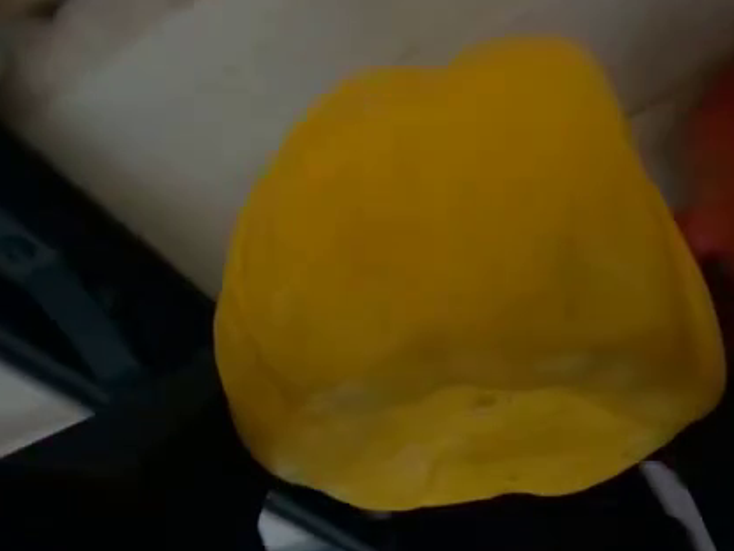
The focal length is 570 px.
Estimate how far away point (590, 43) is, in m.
0.153
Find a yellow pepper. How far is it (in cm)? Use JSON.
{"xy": [471, 278], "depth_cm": 6.8}
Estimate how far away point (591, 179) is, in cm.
7.1
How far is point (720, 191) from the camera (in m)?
0.135
